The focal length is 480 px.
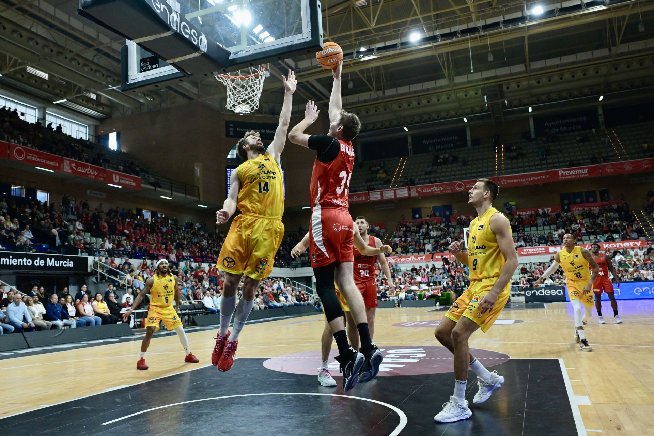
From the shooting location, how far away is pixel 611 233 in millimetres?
27594

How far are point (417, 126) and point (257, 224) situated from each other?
108 feet

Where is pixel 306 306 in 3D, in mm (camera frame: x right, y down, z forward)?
(-1023, 4335, 23375)

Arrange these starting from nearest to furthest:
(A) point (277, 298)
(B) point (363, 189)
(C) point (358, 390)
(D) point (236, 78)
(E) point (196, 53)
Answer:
(C) point (358, 390)
(E) point (196, 53)
(D) point (236, 78)
(A) point (277, 298)
(B) point (363, 189)

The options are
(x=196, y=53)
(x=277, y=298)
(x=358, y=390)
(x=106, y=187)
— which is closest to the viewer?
(x=358, y=390)

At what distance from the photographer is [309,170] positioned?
3325cm

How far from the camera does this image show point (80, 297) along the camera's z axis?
1409 cm

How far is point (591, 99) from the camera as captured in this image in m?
32.5

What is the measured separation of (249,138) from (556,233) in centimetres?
2872

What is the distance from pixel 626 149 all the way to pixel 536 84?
7.00m

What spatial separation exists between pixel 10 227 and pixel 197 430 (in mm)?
17235

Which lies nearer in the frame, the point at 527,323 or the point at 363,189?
the point at 527,323

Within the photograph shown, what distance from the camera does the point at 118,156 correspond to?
29375 millimetres

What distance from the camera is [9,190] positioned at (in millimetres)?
23312

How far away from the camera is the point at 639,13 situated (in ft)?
76.6

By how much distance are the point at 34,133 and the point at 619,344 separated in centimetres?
2484

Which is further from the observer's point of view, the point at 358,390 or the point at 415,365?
the point at 415,365

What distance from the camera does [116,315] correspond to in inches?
577

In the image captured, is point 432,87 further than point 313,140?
Yes

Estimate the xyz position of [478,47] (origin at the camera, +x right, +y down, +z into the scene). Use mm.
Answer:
(8662, -9795, 27438)

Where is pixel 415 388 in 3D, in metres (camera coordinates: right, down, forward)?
(0.92, 1.78, 5.00)

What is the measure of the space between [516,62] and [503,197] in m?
9.78

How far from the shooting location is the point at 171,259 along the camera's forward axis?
23.3m
